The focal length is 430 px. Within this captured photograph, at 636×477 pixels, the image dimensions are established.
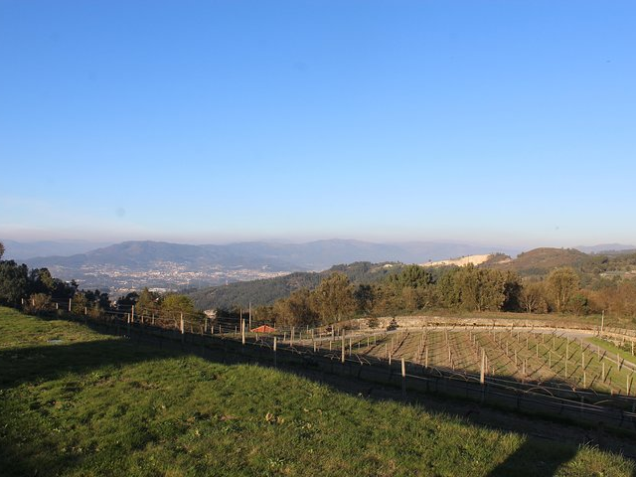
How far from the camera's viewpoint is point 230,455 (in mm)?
6525

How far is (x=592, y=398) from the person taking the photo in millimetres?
18784

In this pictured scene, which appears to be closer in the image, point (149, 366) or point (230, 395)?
point (230, 395)

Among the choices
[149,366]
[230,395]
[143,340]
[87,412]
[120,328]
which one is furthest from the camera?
[120,328]

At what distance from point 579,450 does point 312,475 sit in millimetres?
4902

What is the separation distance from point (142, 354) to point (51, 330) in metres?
6.91

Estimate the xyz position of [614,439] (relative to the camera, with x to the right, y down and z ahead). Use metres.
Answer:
(8.82, 6.00, 12.60)

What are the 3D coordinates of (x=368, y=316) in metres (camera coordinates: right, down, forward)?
(6.38, 9.94, 54.58)

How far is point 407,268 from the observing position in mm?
78998

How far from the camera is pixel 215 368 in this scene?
1276 cm

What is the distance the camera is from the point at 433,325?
4920cm

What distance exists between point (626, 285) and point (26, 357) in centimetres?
8249

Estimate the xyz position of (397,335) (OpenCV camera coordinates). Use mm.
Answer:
(8063, 9786, 43219)

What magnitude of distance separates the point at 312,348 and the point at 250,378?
1872cm

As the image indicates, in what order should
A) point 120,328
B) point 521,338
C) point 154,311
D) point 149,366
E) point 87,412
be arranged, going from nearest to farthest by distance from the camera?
point 87,412
point 149,366
point 120,328
point 521,338
point 154,311

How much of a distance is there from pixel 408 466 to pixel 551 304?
215 feet

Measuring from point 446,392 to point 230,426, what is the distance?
12.0 metres

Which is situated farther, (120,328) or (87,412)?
(120,328)

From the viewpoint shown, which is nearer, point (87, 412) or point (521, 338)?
point (87, 412)

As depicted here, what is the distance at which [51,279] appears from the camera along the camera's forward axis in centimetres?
7244

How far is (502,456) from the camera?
22.5 feet

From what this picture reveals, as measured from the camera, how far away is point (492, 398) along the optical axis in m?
16.3

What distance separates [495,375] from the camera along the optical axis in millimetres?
24266
